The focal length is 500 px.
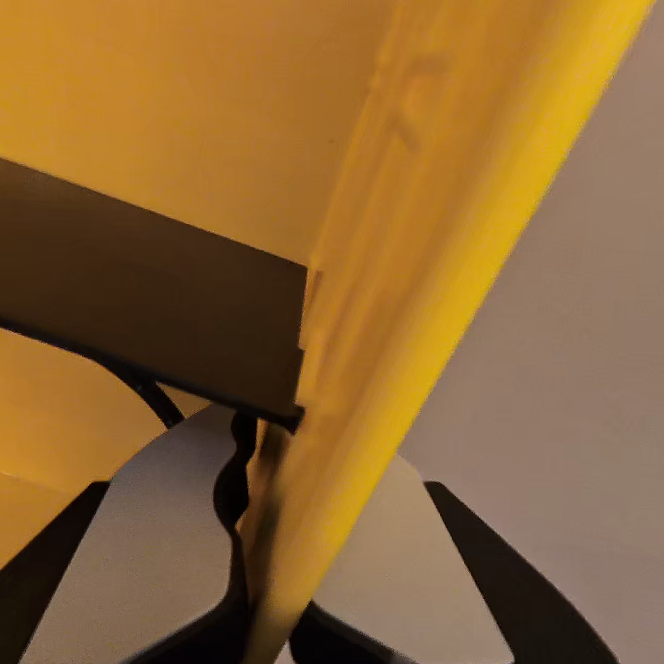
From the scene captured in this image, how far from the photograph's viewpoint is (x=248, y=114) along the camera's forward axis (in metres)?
0.14

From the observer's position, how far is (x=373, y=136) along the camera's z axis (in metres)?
0.11

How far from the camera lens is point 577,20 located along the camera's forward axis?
47 mm

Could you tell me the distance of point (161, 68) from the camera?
0.437 feet

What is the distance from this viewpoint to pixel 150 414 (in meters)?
0.17

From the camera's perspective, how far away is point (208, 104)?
0.14 metres

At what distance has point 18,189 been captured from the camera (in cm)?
12.8

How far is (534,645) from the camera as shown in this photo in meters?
0.06
